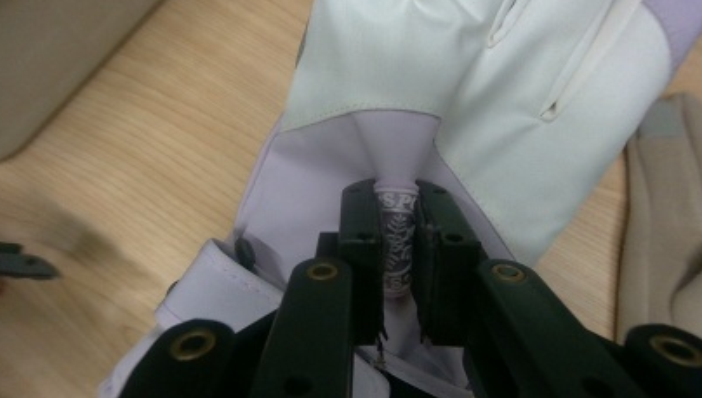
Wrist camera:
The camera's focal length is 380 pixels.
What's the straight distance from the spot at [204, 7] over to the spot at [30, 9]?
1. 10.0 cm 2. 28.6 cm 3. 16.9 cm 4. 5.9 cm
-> 1
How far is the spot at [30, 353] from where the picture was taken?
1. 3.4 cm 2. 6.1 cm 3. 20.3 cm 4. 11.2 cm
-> 3
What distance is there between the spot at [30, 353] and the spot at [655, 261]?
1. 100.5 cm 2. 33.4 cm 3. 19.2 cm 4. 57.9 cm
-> 2
